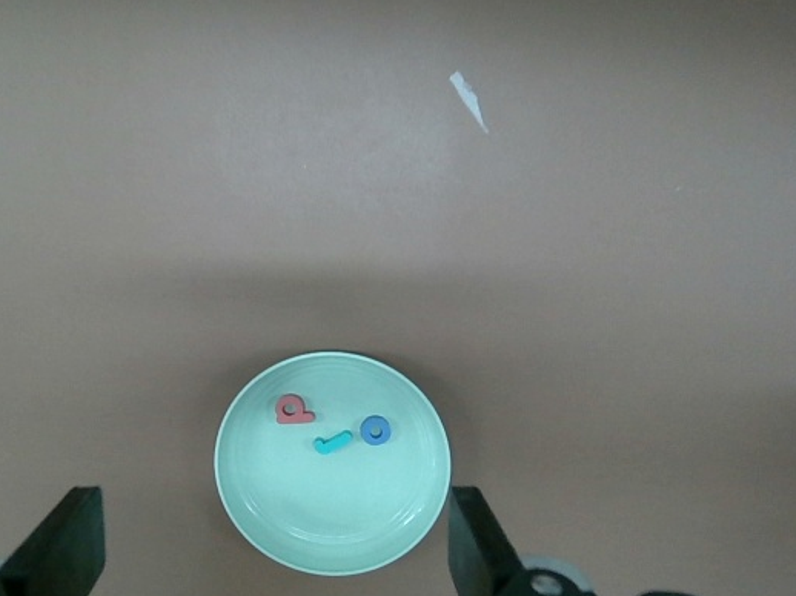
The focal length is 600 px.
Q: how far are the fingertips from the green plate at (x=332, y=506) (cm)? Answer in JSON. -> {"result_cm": 39.0}
